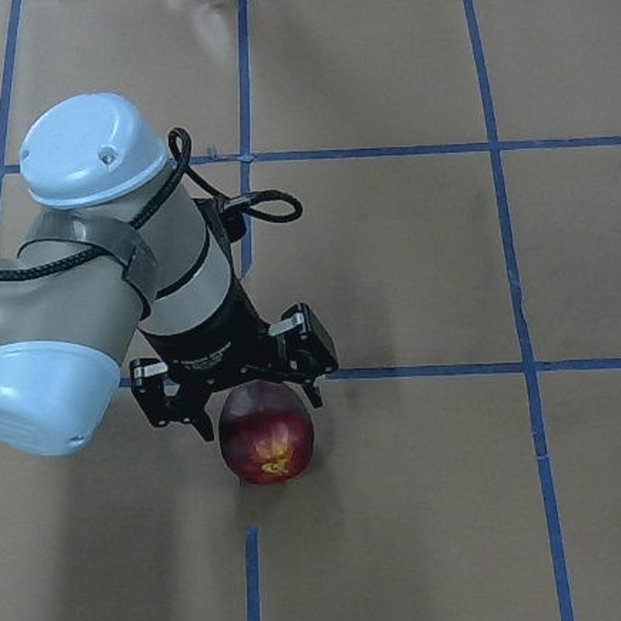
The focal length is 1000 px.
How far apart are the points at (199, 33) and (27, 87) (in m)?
0.189
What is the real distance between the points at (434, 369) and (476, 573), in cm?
18.2
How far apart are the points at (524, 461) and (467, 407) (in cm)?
6.7
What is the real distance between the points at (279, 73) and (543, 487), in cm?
49.8
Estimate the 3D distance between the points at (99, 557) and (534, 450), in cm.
37.6
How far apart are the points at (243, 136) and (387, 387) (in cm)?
30.6
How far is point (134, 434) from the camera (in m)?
0.868
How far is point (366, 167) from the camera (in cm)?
97.0
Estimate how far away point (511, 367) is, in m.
0.873
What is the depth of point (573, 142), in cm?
96.6
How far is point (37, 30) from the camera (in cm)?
106.6
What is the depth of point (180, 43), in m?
1.045
